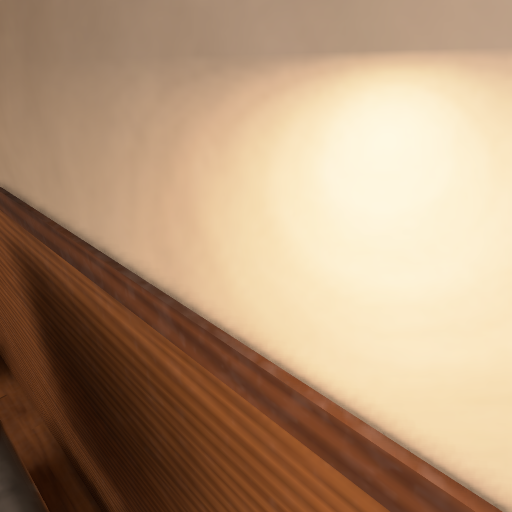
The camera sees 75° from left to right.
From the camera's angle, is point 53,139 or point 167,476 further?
point 167,476

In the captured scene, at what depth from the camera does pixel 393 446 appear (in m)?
0.348

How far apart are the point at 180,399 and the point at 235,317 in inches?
14.16

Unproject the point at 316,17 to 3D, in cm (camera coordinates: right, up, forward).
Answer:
(5.0, 19.9, 27.7)

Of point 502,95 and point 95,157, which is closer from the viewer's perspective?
point 502,95

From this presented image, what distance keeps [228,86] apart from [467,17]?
22.2 centimetres

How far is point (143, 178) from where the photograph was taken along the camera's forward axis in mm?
523

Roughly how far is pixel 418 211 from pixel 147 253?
45.6cm

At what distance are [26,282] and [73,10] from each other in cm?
118.0

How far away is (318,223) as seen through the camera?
33.7 centimetres

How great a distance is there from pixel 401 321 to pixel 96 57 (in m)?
0.561

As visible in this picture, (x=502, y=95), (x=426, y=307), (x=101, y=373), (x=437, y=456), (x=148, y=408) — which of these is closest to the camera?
(x=502, y=95)

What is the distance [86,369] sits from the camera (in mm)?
1160

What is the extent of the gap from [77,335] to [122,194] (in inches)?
28.87

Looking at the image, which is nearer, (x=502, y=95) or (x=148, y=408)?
(x=502, y=95)

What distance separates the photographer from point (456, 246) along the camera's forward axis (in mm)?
260

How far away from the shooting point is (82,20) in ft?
1.639

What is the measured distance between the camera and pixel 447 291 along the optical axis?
0.275 metres

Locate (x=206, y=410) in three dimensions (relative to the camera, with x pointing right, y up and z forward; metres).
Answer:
(-0.098, -0.307, 0.659)

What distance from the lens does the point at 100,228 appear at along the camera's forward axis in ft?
2.253

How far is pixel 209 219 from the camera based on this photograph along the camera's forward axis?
17.63 inches

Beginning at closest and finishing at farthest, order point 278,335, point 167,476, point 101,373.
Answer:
point 278,335 → point 167,476 → point 101,373

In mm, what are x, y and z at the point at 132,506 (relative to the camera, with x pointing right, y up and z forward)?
(-501, -1017, 1346)
